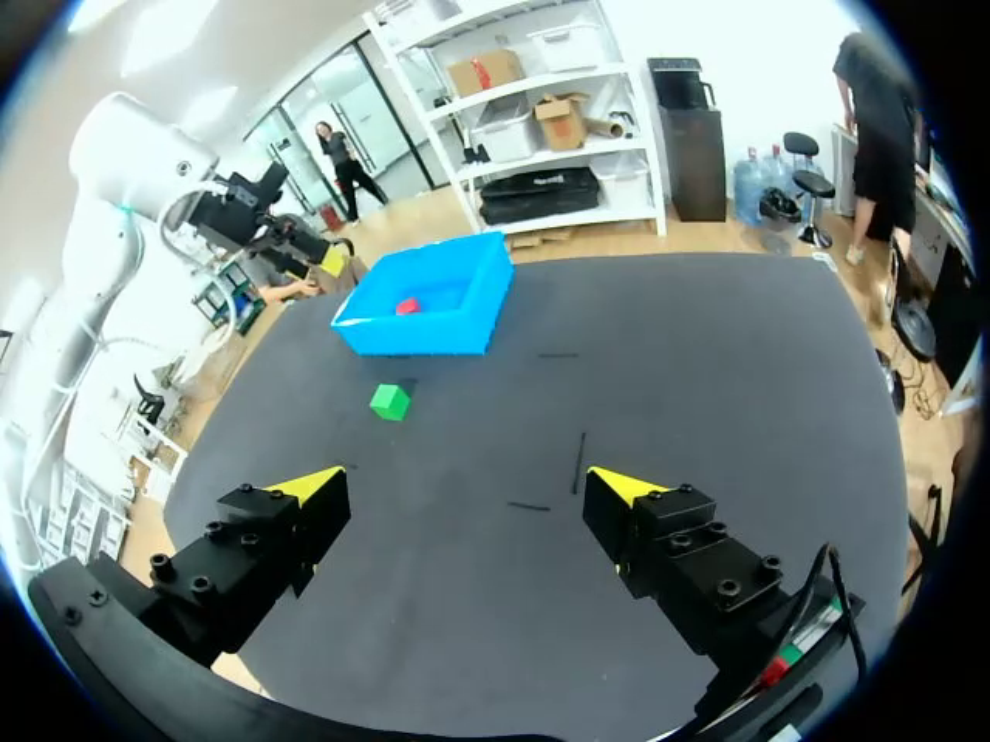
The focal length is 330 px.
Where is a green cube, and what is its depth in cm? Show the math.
Position in the image: (389, 402)
Endpoints: (374, 394), (408, 410)
Size in the image = sqrt((408 - 374)^2 + (410 - 394)^2) = 38 px
Physical size ≈ 4.3 cm
Distance from the camera = focal length * physical size / size in the image = 330 * 4.3 / 38 = 37.3 cm
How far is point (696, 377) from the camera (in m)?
0.261
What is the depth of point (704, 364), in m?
0.266
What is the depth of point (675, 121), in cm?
107.6
